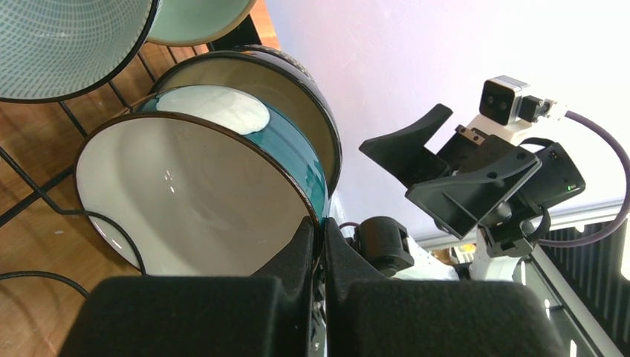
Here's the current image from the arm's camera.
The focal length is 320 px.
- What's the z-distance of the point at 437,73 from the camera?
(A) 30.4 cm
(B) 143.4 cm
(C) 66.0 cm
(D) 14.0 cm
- C
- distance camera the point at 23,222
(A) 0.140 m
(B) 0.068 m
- A
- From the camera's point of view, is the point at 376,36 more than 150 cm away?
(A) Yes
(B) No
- B
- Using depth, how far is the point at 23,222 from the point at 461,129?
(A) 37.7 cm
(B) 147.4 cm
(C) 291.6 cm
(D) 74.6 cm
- A
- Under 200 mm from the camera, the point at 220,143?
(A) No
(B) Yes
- B
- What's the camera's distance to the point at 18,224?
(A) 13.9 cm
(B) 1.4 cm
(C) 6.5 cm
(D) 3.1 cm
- A
